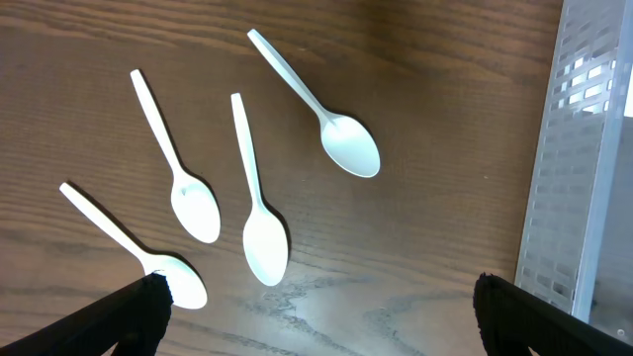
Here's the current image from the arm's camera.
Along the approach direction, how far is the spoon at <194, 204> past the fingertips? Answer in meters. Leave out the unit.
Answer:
0.173
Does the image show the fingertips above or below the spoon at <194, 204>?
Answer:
Below.
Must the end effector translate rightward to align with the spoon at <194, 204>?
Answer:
No.
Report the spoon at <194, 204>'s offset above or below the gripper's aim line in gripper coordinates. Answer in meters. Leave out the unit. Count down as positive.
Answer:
0.072
